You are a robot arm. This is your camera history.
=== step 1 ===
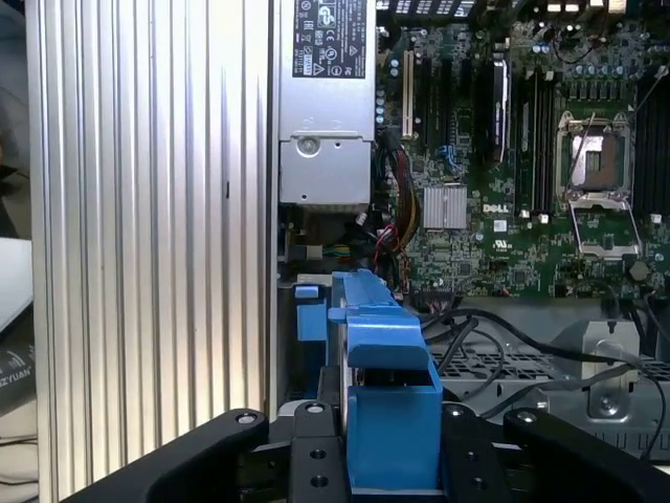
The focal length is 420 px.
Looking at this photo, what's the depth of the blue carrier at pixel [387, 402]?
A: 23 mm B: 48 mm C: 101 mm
C: 101 mm
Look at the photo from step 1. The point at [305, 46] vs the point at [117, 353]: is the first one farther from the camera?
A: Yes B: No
B: No
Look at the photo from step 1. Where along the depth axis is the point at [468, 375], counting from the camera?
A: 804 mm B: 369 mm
B: 369 mm
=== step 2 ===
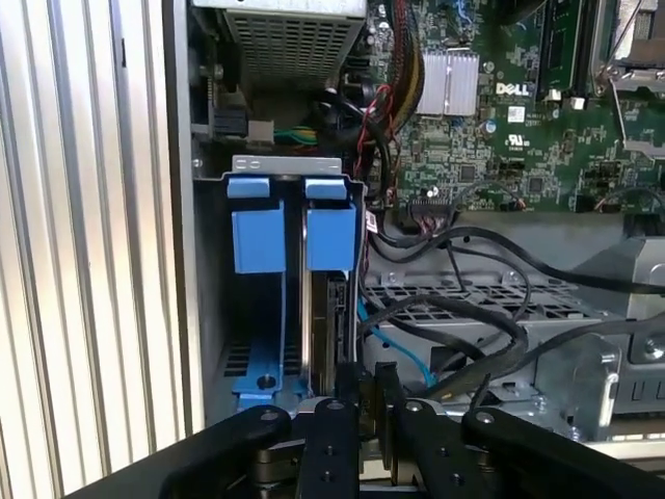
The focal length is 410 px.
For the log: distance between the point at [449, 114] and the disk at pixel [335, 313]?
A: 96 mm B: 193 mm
B: 193 mm
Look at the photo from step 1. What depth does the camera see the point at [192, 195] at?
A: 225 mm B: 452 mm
B: 452 mm
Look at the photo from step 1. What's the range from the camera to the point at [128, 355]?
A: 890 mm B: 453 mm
B: 453 mm
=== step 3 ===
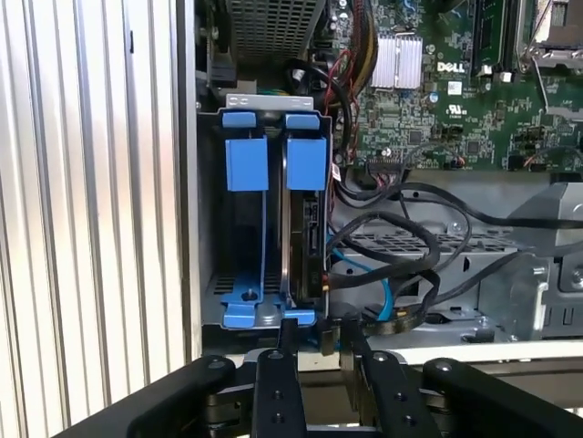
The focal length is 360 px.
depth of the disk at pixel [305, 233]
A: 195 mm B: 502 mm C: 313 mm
A: 195 mm
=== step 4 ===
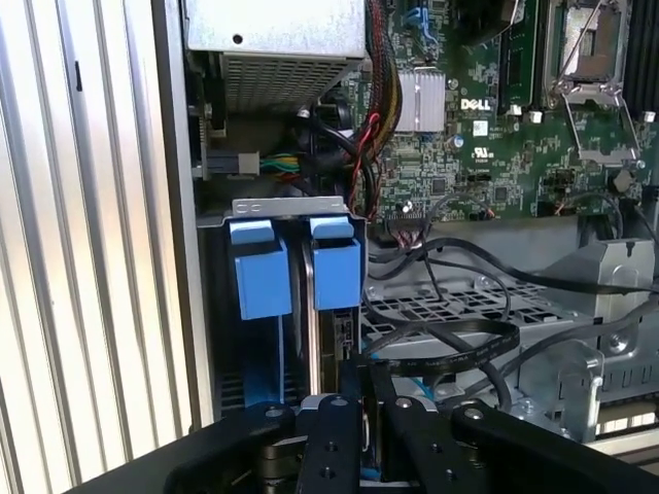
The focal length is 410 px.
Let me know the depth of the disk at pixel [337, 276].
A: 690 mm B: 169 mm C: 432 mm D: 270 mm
B: 169 mm
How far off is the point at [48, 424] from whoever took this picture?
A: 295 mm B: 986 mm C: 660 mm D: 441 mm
A: 295 mm
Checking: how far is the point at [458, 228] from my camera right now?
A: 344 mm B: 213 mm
A: 344 mm
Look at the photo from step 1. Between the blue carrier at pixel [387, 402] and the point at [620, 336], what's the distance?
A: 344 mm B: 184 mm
A: 344 mm
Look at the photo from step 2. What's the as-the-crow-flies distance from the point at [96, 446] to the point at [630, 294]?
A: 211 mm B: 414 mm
B: 414 mm
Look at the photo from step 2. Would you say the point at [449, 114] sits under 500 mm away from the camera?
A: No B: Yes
B: Yes
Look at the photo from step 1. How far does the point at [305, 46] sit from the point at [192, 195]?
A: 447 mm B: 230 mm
B: 230 mm
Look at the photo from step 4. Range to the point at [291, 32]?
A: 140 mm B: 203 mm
A: 140 mm
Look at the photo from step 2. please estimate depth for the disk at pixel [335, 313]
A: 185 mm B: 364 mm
A: 185 mm
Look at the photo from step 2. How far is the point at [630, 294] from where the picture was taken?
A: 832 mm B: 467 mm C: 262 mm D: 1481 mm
C: 262 mm
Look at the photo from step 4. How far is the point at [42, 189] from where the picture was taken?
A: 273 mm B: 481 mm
A: 273 mm
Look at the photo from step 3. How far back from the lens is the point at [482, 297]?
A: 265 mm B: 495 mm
A: 265 mm
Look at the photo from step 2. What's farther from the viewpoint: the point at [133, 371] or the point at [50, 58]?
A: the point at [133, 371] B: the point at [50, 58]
A: the point at [133, 371]
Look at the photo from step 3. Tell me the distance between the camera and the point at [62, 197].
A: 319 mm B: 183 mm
A: 319 mm
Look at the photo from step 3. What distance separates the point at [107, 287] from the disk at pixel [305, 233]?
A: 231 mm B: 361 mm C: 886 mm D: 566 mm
A: 231 mm
